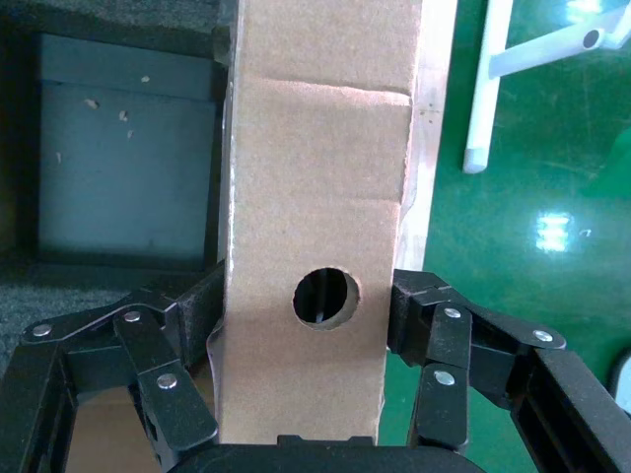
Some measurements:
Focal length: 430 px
Could you estimate how far point <584, 390> is from the camera, in cm?
9.2 cm
Estimate the camera's range to point <283, 26>. I need it in cm.
11.5 cm
whats closer to the camera point <168, 191> or point <100, 448>
Point <100, 448>
Taking depth into account, what's the distance between the box at <316, 177> and point <189, 161>, in cm?
33.5 cm
Can you see whether point <189, 161> or the box at <316, 177> is farther from the camera?
Point <189, 161>
What's the range from the camera to point <48, 144>, in cm?
38.8 cm
